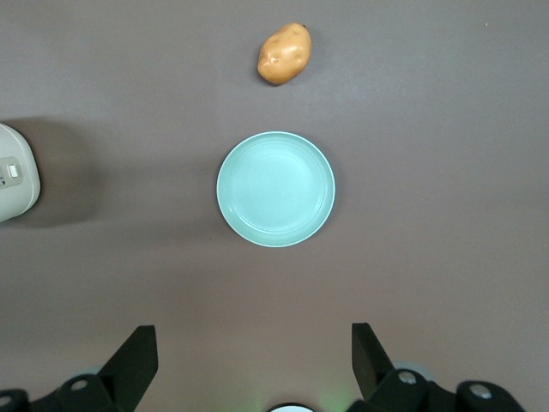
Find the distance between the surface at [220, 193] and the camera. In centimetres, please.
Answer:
56 centimetres from the camera.
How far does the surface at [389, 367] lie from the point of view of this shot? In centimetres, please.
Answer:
Depth: 10 centimetres.
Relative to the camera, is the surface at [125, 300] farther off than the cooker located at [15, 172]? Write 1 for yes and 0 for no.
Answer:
1
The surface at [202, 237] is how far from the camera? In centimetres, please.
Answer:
60 centimetres, roughly.
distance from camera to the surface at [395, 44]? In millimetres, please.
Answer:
About 517 millimetres.
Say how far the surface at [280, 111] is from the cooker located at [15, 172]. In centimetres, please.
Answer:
42 centimetres or so.
